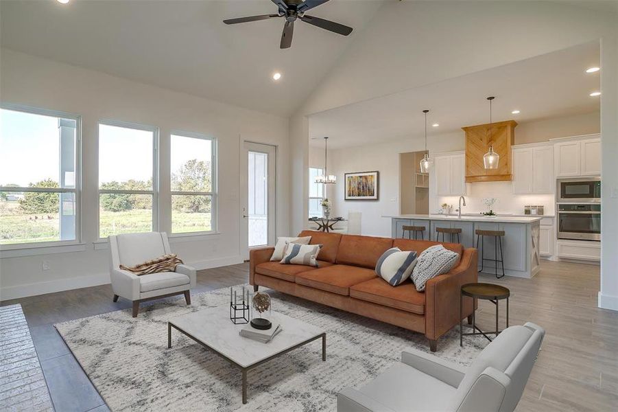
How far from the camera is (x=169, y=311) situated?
3674 mm

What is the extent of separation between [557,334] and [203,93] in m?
6.00

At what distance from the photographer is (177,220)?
5.77 m

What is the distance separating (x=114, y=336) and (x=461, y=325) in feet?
10.1

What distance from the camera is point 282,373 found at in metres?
2.35

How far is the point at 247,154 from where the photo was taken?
22.0ft

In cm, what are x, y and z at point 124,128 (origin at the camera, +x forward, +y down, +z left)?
(519, -122, 291)

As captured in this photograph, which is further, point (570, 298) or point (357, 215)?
point (357, 215)

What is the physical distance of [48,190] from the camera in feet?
14.7

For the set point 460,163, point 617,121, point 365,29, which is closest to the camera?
point 617,121

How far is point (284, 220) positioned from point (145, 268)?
11.6ft

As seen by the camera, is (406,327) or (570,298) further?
(570,298)

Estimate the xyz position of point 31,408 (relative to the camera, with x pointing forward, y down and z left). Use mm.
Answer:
(1911, 1172, 1612)

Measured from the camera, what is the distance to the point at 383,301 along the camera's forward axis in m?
2.92

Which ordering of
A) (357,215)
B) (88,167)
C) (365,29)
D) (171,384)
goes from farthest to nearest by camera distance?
(357,215) → (365,29) → (88,167) → (171,384)

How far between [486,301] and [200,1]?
5300 millimetres

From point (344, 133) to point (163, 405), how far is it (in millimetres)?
7598

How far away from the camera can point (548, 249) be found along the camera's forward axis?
6883 millimetres

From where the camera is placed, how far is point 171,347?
8.98 ft

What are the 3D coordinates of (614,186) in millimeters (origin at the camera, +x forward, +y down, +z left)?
(3689, -219, -3426)

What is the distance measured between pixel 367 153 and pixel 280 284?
23.8 ft

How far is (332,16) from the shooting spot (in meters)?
5.23
